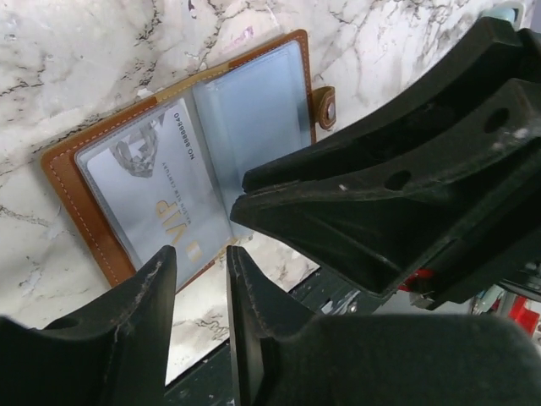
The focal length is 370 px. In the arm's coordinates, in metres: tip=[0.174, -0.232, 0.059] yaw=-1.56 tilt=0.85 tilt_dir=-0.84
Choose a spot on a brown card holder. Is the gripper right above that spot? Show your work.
Brown card holder: at (61, 169)
Going straight down, the gripper lands at: (152, 225)
Offset right in the image ≈ -0.038 m
Offset up in the image ≈ 0.033 m
Image right, in the arm's axes = (cos(yaw), sin(yaw)) = (cos(-1.56), sin(-1.56)) = (0.011, -1.000)
Image up, in the arm's axes = (-sin(yaw), cos(yaw)) = (1.000, 0.011)
Move = offset right × image right + offset up × image up = -0.038 × (0.011, -1.000) + 0.033 × (1.000, 0.011) = (0.033, 0.038) m
Goal = tip + move = (0.174, -0.232) + (0.033, 0.038) = (0.207, -0.194) m
Distance to move = √(0.033² + 0.038²) = 0.050 m
Lined up (within 0.02 m)? 0.050 ≥ 0.02, so no
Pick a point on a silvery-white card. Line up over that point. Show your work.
Silvery-white card: at (144, 168)
Going straight down, the gripper lands at: (152, 225)
Offset right in the image ≈ -0.002 m
Offset up in the image ≈ 0.028 m
Image right, in the arm's axes = (cos(yaw), sin(yaw)) = (cos(-1.56), sin(-1.56)) = (0.011, -1.000)
Image up, in the arm's axes = (-sin(yaw), cos(yaw)) = (1.000, 0.011)
Move = offset right × image right + offset up × image up = -0.002 × (0.011, -1.000) + 0.028 × (1.000, 0.011) = (0.028, 0.002) m
Goal = tip + move = (0.174, -0.232) + (0.028, 0.002) = (0.202, -0.230) m
Distance to move = √(0.028² + 0.002²) = 0.028 m
Lined up before moving (within 0.02 m)? 0.028 ≥ 0.02, so no
